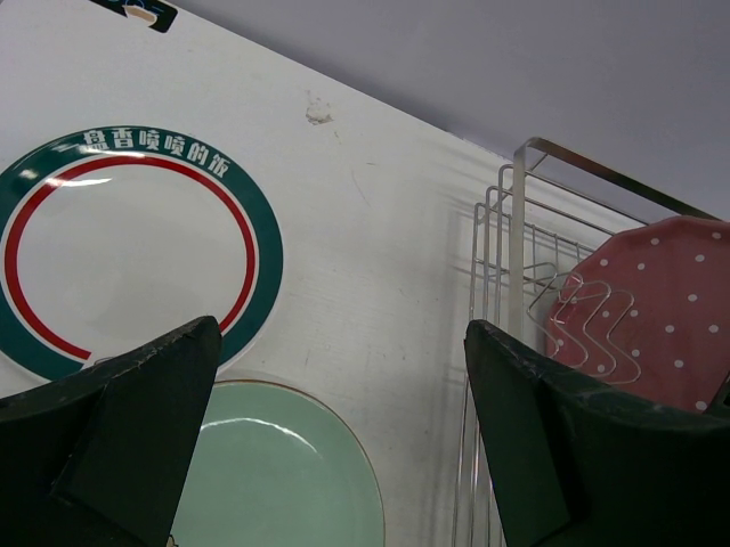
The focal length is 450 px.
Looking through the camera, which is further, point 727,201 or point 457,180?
point 727,201

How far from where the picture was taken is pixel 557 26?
1.221ft

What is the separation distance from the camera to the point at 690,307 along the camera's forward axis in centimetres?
35.1

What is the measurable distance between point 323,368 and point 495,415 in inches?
9.76

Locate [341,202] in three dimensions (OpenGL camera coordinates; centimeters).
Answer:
(-1.4, 6.9, -41.1)

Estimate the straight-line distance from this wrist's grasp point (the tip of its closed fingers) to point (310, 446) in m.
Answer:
0.20

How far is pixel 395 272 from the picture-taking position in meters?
0.41

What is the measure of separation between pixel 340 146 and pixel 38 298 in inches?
10.93

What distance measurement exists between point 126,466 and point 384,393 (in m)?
0.29

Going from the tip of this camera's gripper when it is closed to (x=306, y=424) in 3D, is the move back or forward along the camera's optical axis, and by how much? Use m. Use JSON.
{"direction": "forward", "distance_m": 0.169}

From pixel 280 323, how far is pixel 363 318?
7.1 cm

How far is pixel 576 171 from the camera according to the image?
1.705 feet

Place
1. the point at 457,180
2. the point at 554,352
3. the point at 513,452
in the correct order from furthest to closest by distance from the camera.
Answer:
the point at 457,180, the point at 554,352, the point at 513,452

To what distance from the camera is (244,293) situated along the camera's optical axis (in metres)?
0.34

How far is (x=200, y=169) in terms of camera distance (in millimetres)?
350

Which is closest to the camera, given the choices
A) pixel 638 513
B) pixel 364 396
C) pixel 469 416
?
pixel 638 513

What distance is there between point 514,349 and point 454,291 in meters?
0.32

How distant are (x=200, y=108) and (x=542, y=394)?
0.39 m

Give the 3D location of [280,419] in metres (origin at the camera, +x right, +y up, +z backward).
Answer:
(-0.054, -0.100, -0.315)

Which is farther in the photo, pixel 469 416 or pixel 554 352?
pixel 554 352

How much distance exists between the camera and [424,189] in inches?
17.83

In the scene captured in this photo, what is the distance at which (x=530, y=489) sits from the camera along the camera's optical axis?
0.303ft

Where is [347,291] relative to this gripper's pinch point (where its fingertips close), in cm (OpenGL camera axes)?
(-0.2, 0.5, -23.5)

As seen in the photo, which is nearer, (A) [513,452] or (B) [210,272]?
(A) [513,452]

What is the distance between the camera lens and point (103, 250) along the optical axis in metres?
0.32

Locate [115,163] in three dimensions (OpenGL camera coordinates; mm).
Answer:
(-180, 85, -332)

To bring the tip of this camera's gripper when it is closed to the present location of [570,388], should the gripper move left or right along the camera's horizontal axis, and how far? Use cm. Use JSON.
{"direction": "right", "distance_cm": 4.6}
